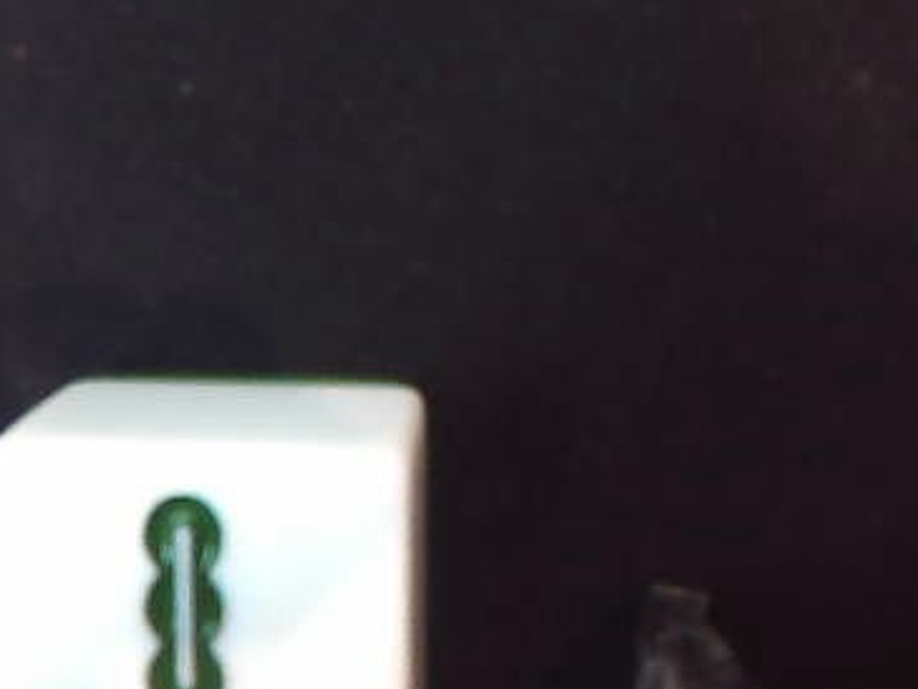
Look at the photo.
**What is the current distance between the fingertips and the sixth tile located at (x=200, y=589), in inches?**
0.5 inches

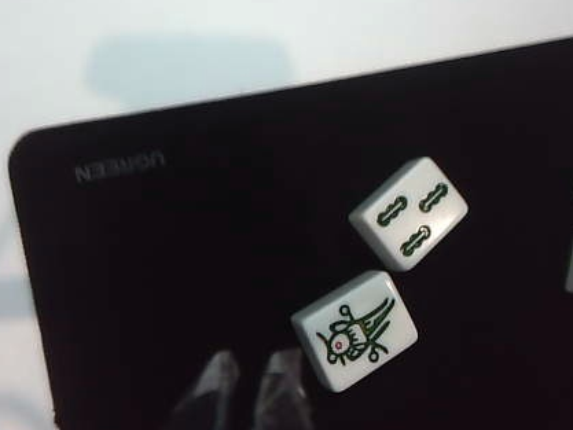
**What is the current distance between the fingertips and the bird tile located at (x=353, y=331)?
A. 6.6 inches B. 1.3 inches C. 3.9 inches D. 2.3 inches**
A

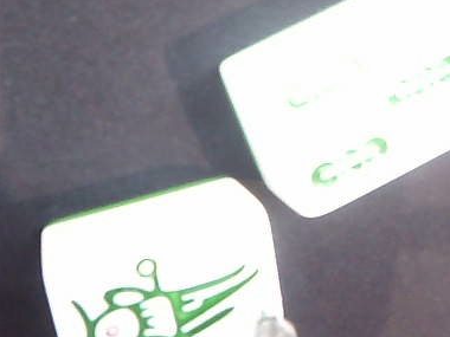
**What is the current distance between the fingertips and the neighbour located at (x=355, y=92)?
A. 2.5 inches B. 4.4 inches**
A

